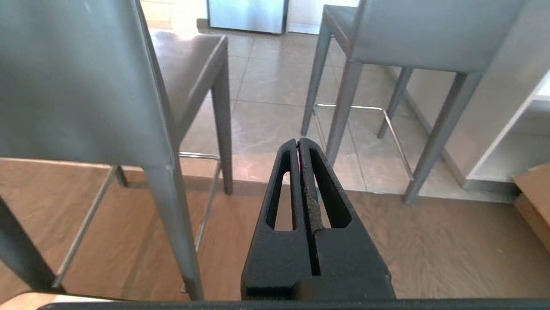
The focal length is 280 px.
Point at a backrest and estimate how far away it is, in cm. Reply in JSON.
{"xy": [438, 35], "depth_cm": 66.4}
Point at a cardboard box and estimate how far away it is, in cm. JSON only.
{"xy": [531, 181], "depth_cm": 97.4}
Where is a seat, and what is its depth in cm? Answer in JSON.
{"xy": [105, 85], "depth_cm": 27.8}
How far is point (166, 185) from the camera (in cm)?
38.4
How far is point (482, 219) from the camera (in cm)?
104.7
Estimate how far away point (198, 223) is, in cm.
93.8
